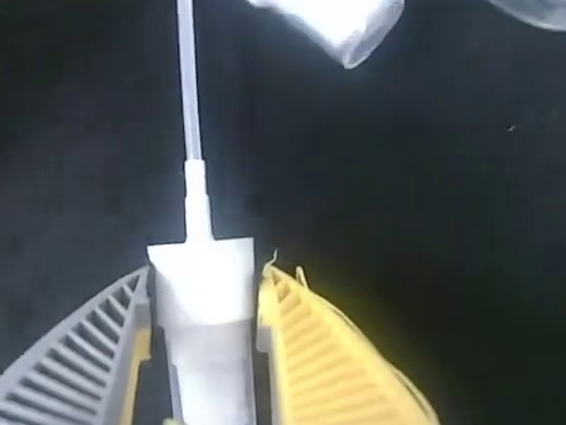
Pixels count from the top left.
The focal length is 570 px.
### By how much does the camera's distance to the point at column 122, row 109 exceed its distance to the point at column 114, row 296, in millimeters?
31

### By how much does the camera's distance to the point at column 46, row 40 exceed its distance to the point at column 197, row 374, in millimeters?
24

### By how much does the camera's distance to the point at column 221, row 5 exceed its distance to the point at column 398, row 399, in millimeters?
51

